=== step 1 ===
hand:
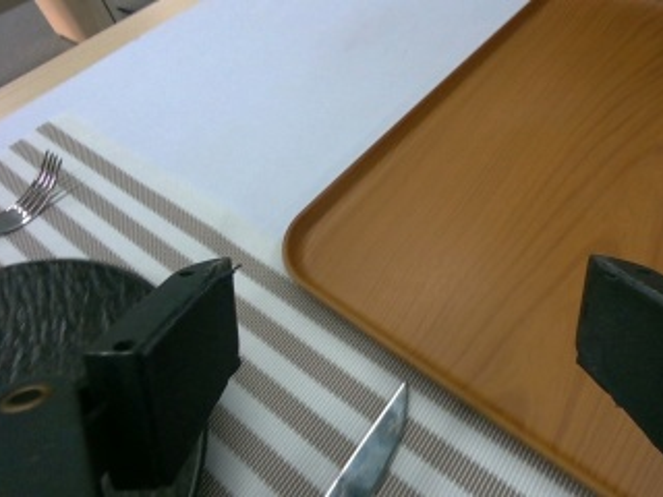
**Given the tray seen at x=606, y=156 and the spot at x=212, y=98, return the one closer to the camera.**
The tray seen at x=606, y=156.

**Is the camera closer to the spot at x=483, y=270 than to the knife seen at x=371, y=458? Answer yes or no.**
No.

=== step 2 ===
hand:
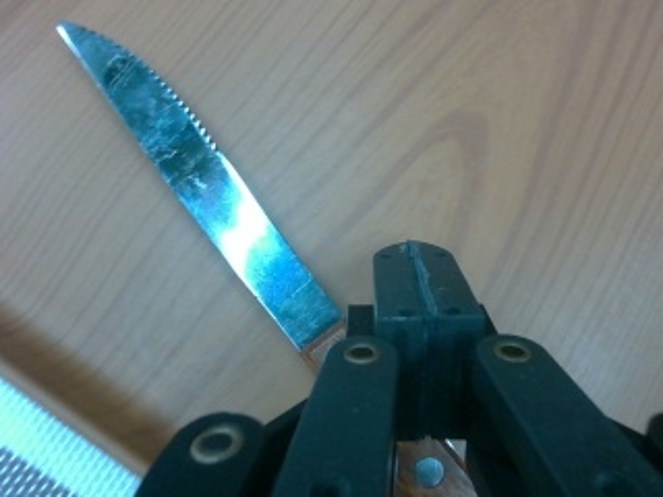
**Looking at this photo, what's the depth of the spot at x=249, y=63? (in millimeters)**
130 millimeters.

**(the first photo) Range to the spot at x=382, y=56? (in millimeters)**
357 millimeters.

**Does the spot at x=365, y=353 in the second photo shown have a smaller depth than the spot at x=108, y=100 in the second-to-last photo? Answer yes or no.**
Yes.

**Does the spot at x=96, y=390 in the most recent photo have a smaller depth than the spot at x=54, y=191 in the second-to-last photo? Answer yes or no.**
Yes.

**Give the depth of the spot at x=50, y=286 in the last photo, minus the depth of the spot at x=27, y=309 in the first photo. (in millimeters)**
-127 millimeters.

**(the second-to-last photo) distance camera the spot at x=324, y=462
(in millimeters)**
185 millimeters.

